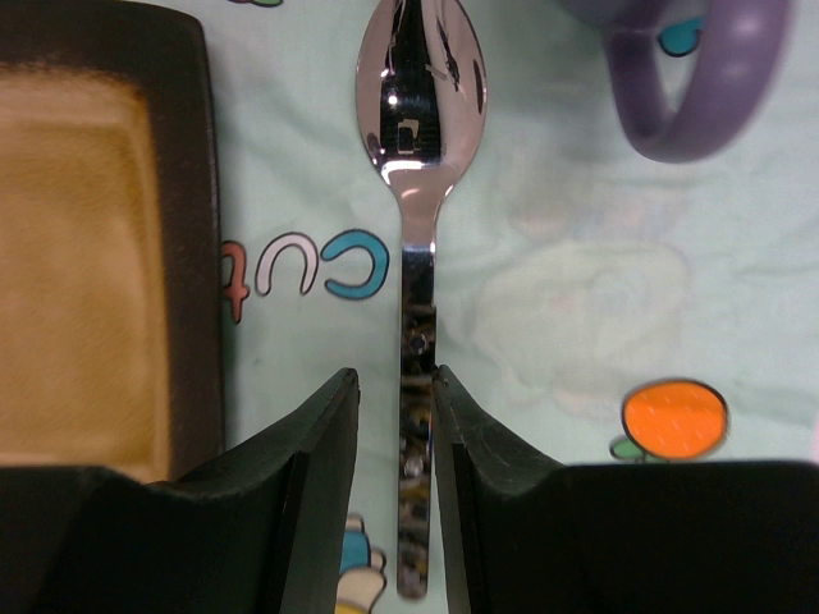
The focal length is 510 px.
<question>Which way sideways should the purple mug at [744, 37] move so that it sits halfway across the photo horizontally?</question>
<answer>left</answer>
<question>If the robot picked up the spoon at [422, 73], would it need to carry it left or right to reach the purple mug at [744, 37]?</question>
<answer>right</answer>
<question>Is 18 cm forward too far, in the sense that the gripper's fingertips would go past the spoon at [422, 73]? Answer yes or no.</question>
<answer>yes</answer>
